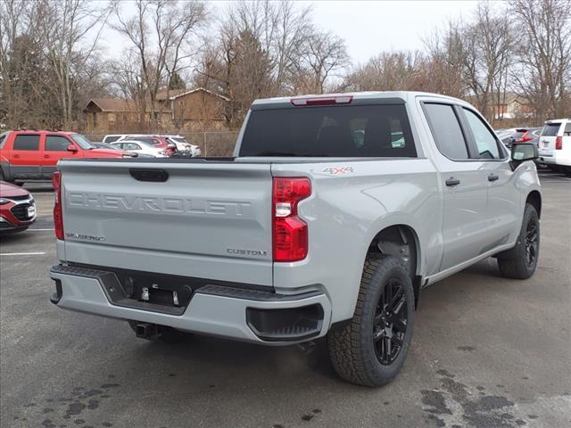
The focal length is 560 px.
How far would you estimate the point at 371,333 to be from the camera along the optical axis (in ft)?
11.1

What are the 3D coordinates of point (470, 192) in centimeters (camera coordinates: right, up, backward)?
(154, 18, -466)

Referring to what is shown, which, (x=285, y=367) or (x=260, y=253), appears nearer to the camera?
(x=260, y=253)

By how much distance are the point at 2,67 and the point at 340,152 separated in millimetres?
45123

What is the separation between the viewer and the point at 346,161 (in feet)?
10.8

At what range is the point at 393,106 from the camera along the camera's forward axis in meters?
4.37

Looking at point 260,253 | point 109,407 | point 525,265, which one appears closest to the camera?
point 260,253

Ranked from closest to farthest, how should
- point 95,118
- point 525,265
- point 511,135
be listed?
point 525,265, point 511,135, point 95,118

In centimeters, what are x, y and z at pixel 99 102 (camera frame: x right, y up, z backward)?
(-2183, 1304, -6556)

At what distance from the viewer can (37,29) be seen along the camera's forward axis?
43250 millimetres

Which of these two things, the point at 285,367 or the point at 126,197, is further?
the point at 285,367

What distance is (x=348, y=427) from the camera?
3.12m

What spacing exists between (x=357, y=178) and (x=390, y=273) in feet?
2.20

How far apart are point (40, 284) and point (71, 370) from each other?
2.71 metres

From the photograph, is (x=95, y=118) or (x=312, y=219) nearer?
(x=312, y=219)

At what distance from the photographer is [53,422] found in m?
3.24

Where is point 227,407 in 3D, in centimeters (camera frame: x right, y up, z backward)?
(-35, -117, -338)

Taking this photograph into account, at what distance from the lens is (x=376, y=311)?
11.6 feet

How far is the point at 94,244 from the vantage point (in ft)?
11.5

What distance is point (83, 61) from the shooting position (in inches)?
1861

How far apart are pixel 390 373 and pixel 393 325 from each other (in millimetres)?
310

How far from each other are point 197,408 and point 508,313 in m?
3.09

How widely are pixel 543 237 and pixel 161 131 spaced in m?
34.9
